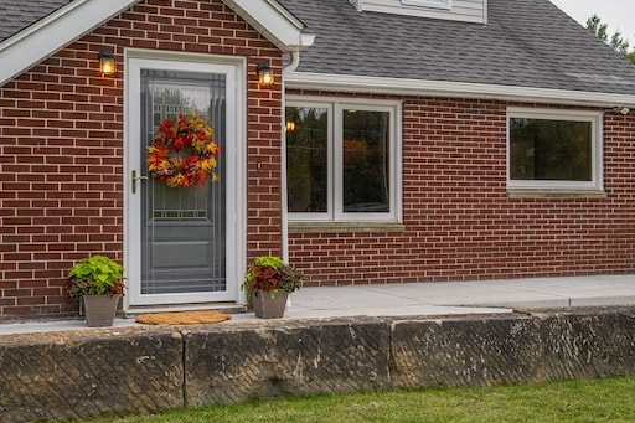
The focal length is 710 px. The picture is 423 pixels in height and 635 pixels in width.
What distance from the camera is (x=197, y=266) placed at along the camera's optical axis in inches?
257

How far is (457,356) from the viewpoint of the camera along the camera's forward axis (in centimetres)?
517

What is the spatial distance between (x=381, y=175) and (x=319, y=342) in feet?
16.1

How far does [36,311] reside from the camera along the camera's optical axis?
5.93 meters

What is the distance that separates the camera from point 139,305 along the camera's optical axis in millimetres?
6304

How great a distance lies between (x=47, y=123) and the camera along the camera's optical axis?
600 cm

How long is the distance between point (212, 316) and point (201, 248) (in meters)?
0.73

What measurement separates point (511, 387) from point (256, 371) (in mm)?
1902

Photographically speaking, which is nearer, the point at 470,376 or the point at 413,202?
the point at 470,376

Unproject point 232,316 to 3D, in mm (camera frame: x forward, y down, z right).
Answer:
(6350, 946, -763)

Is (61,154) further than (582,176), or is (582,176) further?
(582,176)

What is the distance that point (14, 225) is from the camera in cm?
588

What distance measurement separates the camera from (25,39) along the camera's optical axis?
5736 mm

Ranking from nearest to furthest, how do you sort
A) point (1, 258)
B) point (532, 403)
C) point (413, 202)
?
point (532, 403) < point (1, 258) < point (413, 202)

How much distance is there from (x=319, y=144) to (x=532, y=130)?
328 cm

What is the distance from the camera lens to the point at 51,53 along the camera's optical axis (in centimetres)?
593

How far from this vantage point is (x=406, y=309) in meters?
6.89

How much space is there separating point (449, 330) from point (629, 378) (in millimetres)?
1552

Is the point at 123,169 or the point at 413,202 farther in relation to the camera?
the point at 413,202

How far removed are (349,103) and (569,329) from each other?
15.2 ft

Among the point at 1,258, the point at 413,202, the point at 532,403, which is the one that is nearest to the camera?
the point at 532,403

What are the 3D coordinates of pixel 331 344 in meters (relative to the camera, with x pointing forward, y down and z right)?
(4.87, 0.91, 0.10)

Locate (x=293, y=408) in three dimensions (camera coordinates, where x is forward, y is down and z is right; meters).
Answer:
(4.54, 1.26, -0.16)
